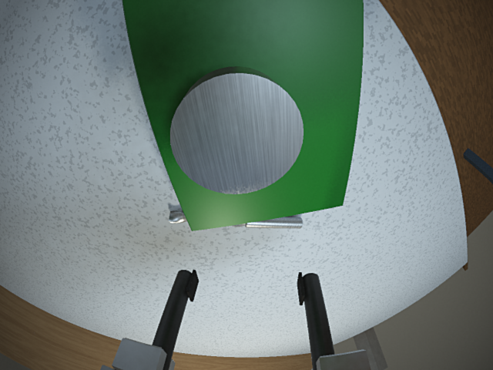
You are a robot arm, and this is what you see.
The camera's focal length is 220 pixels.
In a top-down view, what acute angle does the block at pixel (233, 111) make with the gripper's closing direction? 86°
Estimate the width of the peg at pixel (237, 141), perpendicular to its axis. 3.1 centimeters
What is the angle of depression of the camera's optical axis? 52°
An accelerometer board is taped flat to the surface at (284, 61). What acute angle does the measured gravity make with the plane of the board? 90°
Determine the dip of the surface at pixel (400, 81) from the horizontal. 0°
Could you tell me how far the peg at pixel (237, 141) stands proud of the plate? 1.2 centimeters
